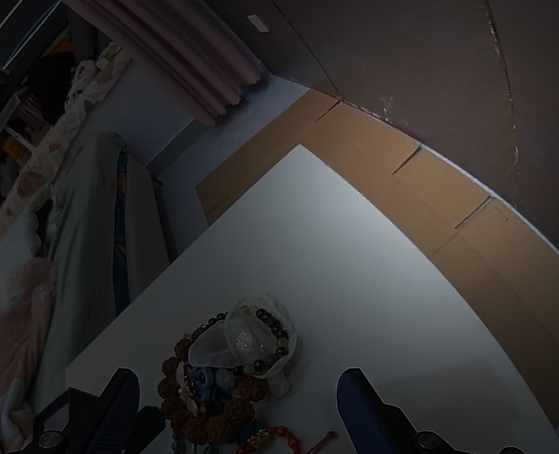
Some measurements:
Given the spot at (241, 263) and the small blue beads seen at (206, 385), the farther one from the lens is the spot at (241, 263).
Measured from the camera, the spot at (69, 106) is 140.7 centimetres away.
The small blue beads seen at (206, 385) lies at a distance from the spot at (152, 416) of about 4.9 centimetres.
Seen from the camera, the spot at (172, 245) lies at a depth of 122.6 centimetres.
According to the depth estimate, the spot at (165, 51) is 125.9 centimetres from the camera.
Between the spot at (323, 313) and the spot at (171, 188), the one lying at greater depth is the spot at (171, 188).
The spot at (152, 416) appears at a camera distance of 15.7 centimetres.
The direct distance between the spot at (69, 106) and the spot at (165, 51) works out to 62.5 centimetres.
